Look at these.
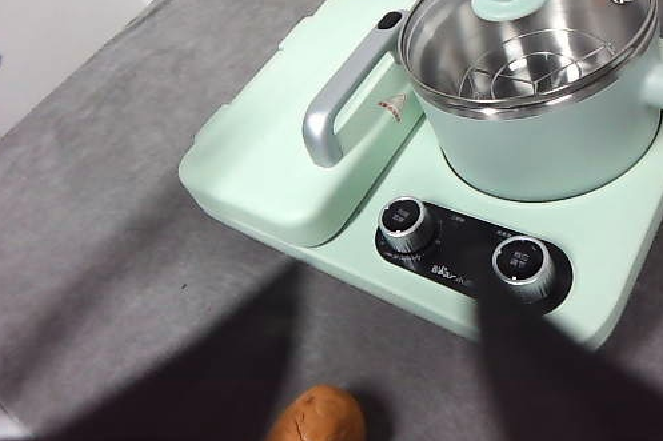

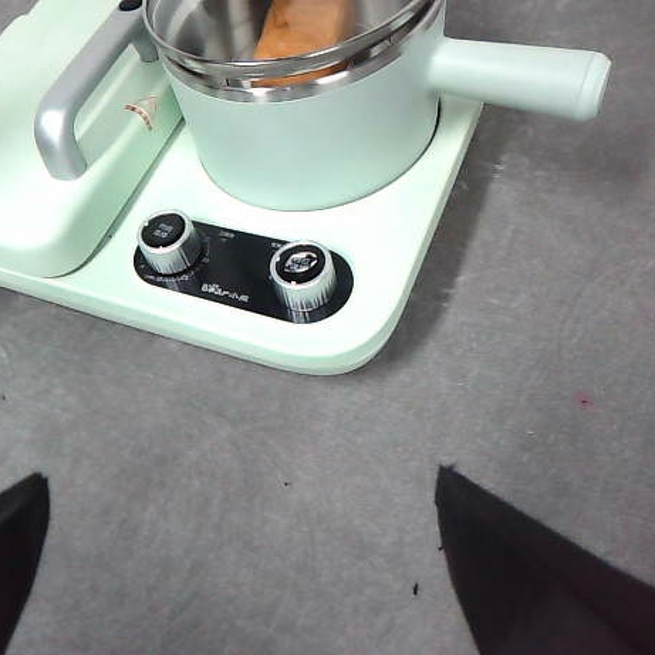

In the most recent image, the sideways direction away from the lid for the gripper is right.
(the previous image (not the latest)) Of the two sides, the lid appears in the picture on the right.
